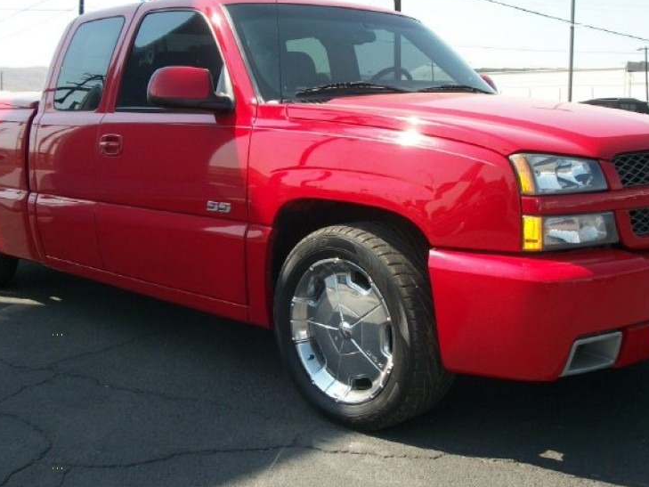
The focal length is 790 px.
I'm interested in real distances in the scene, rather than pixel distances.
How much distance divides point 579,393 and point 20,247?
344 centimetres

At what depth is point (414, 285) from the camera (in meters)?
2.91

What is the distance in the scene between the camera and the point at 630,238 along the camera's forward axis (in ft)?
9.07

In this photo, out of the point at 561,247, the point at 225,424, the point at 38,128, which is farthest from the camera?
the point at 38,128

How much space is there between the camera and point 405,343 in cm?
292

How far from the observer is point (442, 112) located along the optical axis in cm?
304

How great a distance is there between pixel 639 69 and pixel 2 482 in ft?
265

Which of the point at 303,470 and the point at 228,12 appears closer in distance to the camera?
the point at 303,470

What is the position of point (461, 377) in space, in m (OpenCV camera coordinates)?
(0.66, 0.65, 3.84)

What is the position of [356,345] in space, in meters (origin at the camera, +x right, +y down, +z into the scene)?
(0.13, 0.41, 3.20)

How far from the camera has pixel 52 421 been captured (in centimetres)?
333

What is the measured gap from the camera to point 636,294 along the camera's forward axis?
2.69 metres

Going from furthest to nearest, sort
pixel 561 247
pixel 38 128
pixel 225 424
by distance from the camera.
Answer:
pixel 38 128
pixel 225 424
pixel 561 247

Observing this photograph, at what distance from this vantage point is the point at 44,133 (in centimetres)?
464

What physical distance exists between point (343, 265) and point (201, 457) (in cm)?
91

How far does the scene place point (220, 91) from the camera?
3670 mm

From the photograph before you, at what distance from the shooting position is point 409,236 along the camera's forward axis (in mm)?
3060

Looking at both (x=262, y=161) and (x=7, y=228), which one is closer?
(x=262, y=161)

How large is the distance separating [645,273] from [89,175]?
2.89 metres

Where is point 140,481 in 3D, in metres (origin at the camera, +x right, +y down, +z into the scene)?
(-0.65, 0.84, 2.81)

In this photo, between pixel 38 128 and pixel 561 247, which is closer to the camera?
pixel 561 247

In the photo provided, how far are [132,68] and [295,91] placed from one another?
3.81 ft

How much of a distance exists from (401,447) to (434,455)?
140 millimetres
